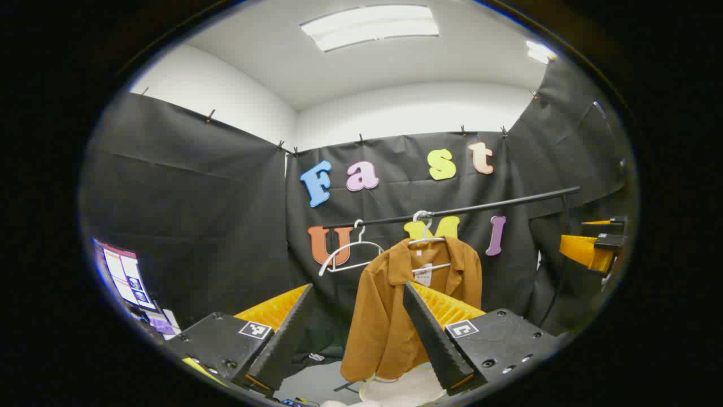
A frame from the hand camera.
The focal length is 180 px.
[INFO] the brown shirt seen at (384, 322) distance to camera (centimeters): 40
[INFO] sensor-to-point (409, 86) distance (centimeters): 165
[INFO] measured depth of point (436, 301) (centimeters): 11
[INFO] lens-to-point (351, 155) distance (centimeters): 119
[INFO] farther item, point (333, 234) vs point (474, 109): point (474, 109)
